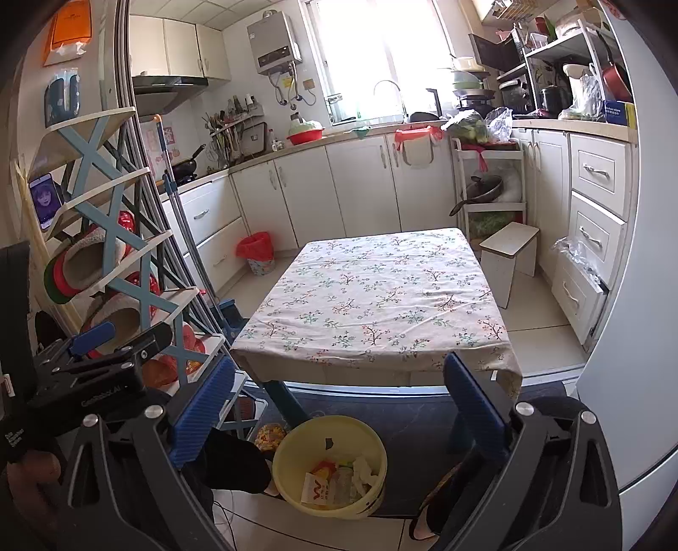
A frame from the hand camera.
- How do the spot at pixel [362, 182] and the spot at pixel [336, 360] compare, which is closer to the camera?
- The spot at pixel [336, 360] is in front.
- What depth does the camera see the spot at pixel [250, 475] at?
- About 1.4 feet.
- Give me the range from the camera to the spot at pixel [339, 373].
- About 1.4 feet.
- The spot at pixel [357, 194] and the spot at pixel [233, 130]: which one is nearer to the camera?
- Looks like the spot at pixel [357, 194].
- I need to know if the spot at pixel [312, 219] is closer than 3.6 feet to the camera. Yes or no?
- No.
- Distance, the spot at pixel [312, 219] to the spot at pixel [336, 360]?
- The distance is about 4.8 feet.
